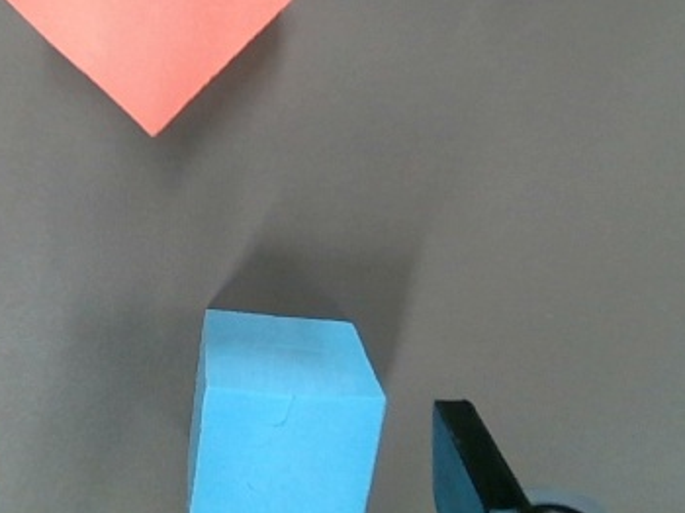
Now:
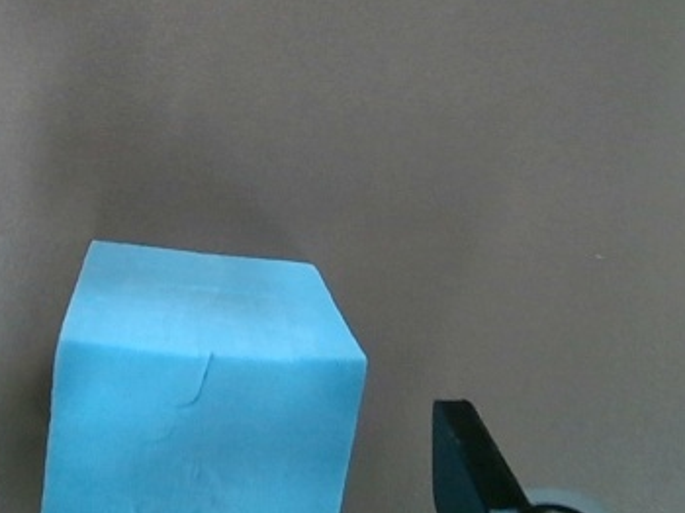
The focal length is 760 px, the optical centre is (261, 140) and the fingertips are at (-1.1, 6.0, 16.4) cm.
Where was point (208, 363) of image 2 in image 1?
[291, 400]
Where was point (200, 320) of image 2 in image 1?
[284, 370]
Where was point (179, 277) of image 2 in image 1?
[266, 337]
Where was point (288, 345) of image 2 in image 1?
[338, 388]
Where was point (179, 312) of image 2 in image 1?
[270, 365]
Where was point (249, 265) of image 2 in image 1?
[310, 325]
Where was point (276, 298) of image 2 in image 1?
[329, 352]
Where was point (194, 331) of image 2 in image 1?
[281, 379]
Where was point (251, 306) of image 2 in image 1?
[314, 359]
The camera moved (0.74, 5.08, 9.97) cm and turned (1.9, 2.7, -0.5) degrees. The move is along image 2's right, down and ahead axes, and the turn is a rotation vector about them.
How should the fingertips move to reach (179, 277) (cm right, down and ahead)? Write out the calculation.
Match in image 1: (266, 337)
Lens distortion: small
Corrected for the turn = (266, 337) rotated by (-1.9, -2.7, 0.5) degrees = (228, 364)
Disparity in y = 364 − 277 = 87 px
Pixels from centre = 364 − 140 = 224 px
Depth = (focal length × move down − pixels from centre × move ahead) / disparity = (760 × 5.08 − 224 × 9.97) / 87 = (3860.8 − 2233.28) / 87 = 1627.52 / 87 = 18.7 cm
Right of the camera = (x − centre x) × depth / focal length = (179 − 261) × 18.7 / 760 = -2.0 cm
Down from the camera = (y − centre y) × depth / focal length = (277 − 140) × 18.7 / 760 = 3.4 cm
Offset = (right, down, depth) − fingertips = (-2.0, 3.4, 18.7) − (-1.1, 6.0, 16.4) = (-0.9, -2.6, 2.3) cm
Between the fingers? no
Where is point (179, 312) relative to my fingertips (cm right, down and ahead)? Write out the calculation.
Match in image 1: (270, 365)
Lens distortion: small
Corrected for the turn = (270, 365) rotated by (-1.9, -2.7, 0.5) degrees = (232, 393)
Disparity in y = 393 − 312 = 81 px
Pixels from centre = 393 − 140 = 253 px
Depth = (focal length × move down − pixels from centre × move ahead) / disparity = (760 × 5.08 − 253 × 9.97) / 81 = (3860.8 − 2522.41) / 81 = 1338.39 / 81 = 16.5 cm
Right of the camera = (x − centre x) × depth / focal length = (179 − 261) × 16.5 / 760 = -1.8 cm
Down from the camera = (y − centre y) × depth / focal length = (312 − 140) × 16.5 / 760 = 3.7 cm
Offset = (right, down, depth) − fingertips = (-1.8, 3.7, 16.5) − (-1.1, 6.0, 16.4) = (-0.7, -2.3, 0.1) cm
Between the fingers? no
